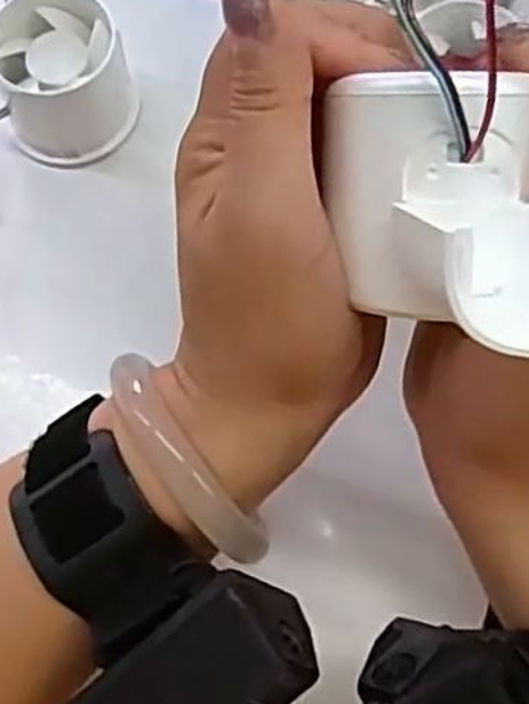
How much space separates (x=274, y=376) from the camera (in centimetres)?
22.0

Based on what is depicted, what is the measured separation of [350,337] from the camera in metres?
0.223

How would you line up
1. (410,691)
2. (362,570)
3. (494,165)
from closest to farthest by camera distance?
(494,165), (410,691), (362,570)

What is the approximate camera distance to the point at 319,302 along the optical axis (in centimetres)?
20.9

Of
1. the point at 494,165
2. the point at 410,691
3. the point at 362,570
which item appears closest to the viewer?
the point at 494,165

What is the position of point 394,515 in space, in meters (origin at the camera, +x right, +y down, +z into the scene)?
(0.046, 0.058, 0.322)

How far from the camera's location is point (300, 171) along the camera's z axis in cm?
20.3

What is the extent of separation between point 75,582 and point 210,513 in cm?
4.0

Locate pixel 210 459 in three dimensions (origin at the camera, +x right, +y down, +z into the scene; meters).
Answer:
(-0.014, 0.028, 0.231)

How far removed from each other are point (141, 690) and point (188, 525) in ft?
0.145

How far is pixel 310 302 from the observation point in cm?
20.8

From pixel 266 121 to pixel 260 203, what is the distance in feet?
0.064

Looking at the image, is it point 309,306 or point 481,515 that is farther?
point 481,515

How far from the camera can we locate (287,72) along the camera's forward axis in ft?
0.649

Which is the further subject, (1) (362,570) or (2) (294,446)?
(1) (362,570)

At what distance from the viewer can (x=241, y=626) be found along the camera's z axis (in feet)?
0.731

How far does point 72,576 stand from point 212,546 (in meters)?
0.038

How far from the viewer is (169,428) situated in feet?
0.779

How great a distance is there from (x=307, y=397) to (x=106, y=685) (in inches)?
3.68

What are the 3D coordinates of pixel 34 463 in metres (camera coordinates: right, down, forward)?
(-0.065, 0.031, 0.244)

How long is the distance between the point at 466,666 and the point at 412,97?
14.1 cm

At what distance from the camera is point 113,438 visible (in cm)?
24.0
